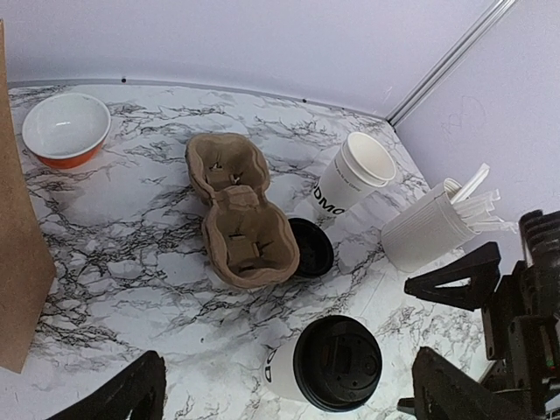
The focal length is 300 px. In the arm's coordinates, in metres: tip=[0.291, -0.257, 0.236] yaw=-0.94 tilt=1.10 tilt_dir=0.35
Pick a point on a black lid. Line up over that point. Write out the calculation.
Black lid: pixel (337, 356)
Spot straight below the gripper: (185, 381)
Gap right in the image ≈ 0.101 m
Gap up in the image ≈ 0.020 m
Image right, in the arm's axes = (cos(yaw), sin(yaw)) = (cos(-0.94), sin(-0.94)) = (0.590, -0.808)
Image up, in the arm's axes = (-sin(yaw), cos(yaw)) = (0.808, 0.590)
Move = gap right · image right + gap up · image up = 0.101 · (0.590, -0.808) + 0.020 · (0.808, 0.590) = (0.076, -0.070) m
Goal = tip + move = (0.291, -0.257) + (0.076, -0.070) = (0.367, -0.327) m
Length of the move = √(0.076² + (-0.070)²) = 0.103 m
Lined up before the move (within 0.02 m)? 0.103 ≥ 0.02, so no
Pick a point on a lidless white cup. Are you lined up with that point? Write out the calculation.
Lidless white cup: pixel (362, 166)
Spot straight below the gripper: (185, 381)
Gap right in the image ≈ 0.167 m
Gap up in the image ≈ 0.254 m
Image right, in the arm's axes = (cos(yaw), sin(yaw)) = (cos(-0.94), sin(-0.94)) = (0.590, -0.808)
Image up, in the arm's axes = (-sin(yaw), cos(yaw)) = (0.808, 0.590)
Move = gap right · image right + gap up · image up = 0.167 · (0.590, -0.808) + 0.254 · (0.808, 0.590) = (0.304, 0.015) m
Goal = tip + move = (0.291, -0.257) + (0.304, 0.015) = (0.595, -0.242) m
Length of the move = √(0.304² + 0.015²) = 0.304 m
Lined up (within 0.02 m)? 0.304 ≥ 0.02, so no
